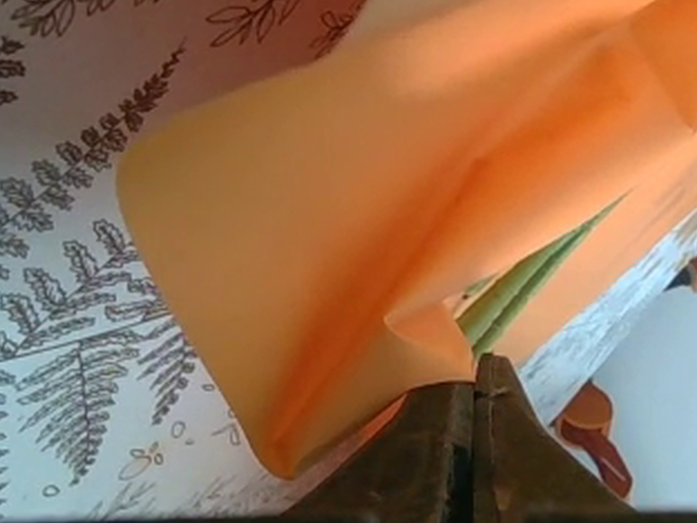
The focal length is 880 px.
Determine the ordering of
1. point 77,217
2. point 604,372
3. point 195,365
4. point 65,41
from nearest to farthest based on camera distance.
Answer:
point 65,41
point 77,217
point 195,365
point 604,372

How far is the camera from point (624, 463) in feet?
2.556

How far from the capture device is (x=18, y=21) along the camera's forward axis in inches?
3.64

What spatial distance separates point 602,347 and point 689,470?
0.620ft

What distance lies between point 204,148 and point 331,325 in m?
0.040

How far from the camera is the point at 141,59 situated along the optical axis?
0.108 meters

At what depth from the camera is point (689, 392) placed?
0.759m

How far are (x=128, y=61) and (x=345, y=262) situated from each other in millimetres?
50

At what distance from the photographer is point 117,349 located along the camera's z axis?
0.150 m

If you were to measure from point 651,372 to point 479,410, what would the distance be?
28.28 inches

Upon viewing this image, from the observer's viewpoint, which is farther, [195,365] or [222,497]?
[222,497]

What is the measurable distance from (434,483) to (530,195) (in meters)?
0.078

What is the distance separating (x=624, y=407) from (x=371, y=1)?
0.723 meters

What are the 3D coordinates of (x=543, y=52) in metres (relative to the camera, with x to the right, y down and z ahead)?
(0.034, -0.036, 0.148)

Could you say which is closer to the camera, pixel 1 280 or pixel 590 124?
pixel 1 280

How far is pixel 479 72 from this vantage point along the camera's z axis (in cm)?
14.1

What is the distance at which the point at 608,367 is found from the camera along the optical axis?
2.593ft

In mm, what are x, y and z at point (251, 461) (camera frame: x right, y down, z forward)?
(-25, 53, 239)

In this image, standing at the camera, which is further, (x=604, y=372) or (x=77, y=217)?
(x=604, y=372)

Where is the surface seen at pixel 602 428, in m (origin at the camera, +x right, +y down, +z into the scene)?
(0.235, 0.154, 0.789)

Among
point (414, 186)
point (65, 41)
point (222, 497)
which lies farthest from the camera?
point (222, 497)

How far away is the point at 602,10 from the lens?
0.152m

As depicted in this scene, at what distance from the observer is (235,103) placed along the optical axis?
0.398ft
